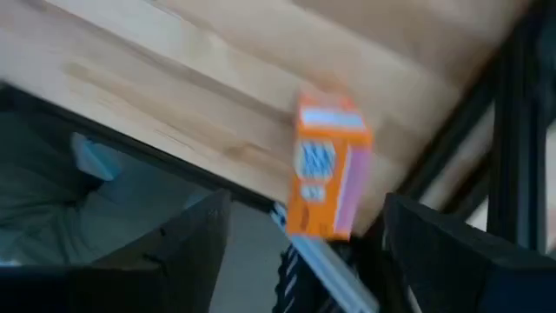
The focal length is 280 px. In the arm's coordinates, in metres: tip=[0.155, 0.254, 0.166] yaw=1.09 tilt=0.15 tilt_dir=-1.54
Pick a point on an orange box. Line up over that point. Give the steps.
Orange box: pixel (334, 138)
Where the gripper would land: (314, 148)
Gap right in the image ≈ 0.011 m
Gap up in the image ≈ 0.007 m
Image right, in the arm's axes = (cos(yaw), sin(yaw)) = (cos(1.09), sin(1.09)) = (0.462, 0.887)
Image up, in the arm's axes = (-sin(yaw), cos(yaw)) = (-0.887, 0.462)
Move = gap right × image right + gap up × image up = 0.011 × (0.462, 0.887) + 0.007 × (-0.887, 0.462) = (-0.001, 0.013) m
Target = tip + move = (0.155, 0.254) + (-0.001, 0.013) = (0.154, 0.267) m
Distance to move = √((-0.001)² + 0.013²) = 0.013 m
Lined up already (within 0.02 m)? 0.013 < 0.02, so yes
